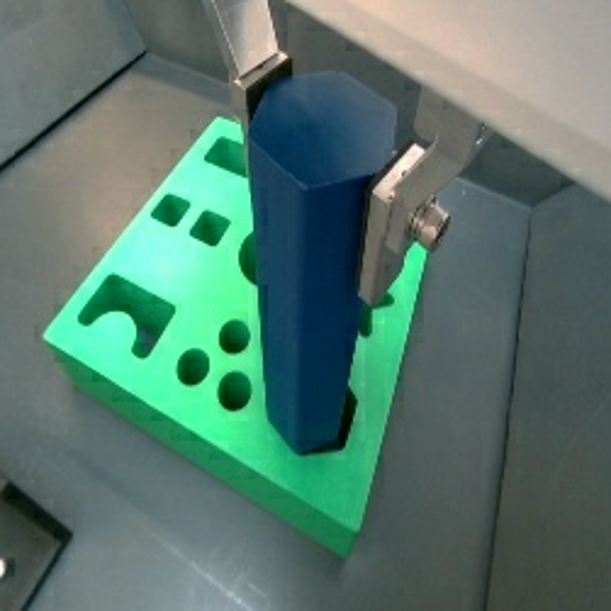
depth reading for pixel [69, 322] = 25.9 cm.
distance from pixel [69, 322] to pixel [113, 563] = 12.3 cm.
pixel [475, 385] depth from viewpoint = 30.9 cm.
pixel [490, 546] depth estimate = 25.3 cm.
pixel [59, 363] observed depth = 27.0 cm.
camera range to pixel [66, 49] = 46.6 cm.
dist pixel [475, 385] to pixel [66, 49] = 54.7 cm.
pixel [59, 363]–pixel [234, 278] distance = 13.4 cm.
